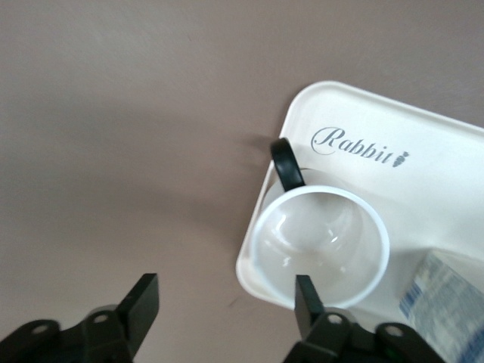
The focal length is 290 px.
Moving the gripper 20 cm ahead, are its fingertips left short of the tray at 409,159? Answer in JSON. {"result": false}
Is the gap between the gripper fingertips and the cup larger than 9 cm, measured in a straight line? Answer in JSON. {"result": true}
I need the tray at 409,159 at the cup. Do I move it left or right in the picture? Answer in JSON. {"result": "left"}
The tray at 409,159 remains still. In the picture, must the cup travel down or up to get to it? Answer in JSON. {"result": "up"}
